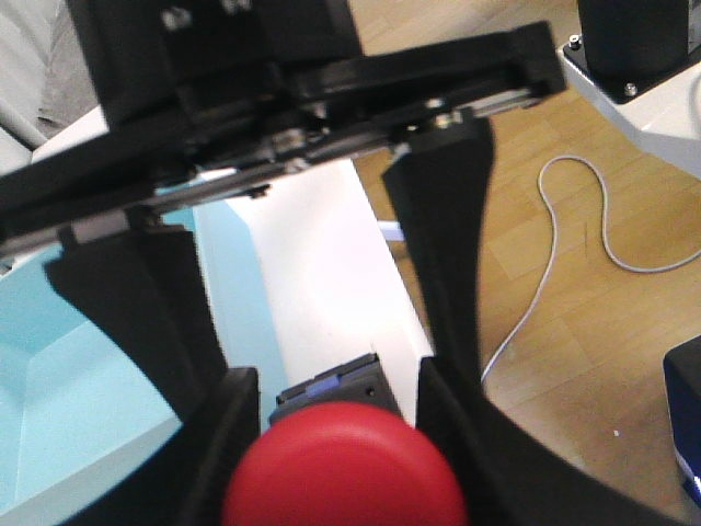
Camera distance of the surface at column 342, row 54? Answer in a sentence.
I'd estimate 5.3 inches.
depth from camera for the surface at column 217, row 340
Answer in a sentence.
The camera is 6.5 inches from the surface at column 217, row 340.
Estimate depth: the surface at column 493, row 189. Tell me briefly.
44.9 inches, roughly.
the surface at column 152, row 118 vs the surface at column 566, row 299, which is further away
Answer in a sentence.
The surface at column 566, row 299 is further.
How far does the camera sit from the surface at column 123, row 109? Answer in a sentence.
The surface at column 123, row 109 sits about 4.8 inches away.
